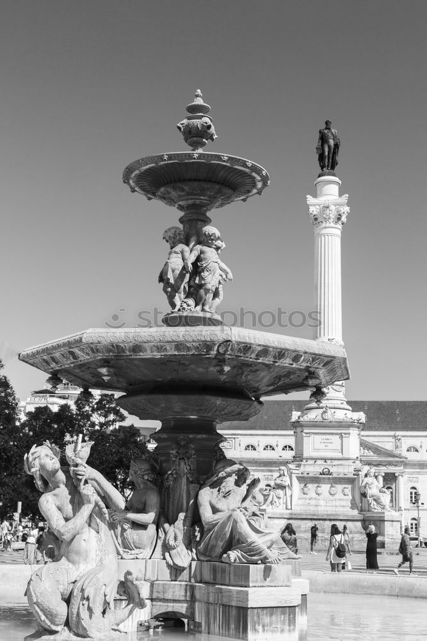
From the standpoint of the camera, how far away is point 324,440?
36812mm

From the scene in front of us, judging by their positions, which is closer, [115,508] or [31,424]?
[115,508]

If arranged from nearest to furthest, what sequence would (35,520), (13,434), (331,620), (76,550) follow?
(76,550) < (331,620) < (13,434) < (35,520)

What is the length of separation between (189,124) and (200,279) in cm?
181

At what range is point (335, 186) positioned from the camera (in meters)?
42.7

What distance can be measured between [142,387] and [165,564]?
184cm

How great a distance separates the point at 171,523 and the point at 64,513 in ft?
6.65

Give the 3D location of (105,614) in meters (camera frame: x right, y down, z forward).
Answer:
(-0.78, 2.14, 6.23)

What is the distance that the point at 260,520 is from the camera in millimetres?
8336

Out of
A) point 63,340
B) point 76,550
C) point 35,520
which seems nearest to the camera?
point 76,550

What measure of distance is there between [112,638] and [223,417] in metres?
3.53

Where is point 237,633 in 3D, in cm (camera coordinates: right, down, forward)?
(20, 263, 720)

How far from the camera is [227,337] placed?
7.28m

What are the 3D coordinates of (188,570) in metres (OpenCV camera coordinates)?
(-0.24, 2.36, 8.05)

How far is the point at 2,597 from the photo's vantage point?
421 inches

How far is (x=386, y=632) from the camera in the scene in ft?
27.4

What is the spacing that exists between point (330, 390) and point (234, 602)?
29127mm

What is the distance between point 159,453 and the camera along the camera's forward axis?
8867 millimetres

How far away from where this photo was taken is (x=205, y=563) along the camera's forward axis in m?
7.89

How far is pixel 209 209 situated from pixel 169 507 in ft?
11.0

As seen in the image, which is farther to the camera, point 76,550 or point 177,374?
point 177,374

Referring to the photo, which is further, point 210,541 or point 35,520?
point 35,520

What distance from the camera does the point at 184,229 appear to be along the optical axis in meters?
9.52
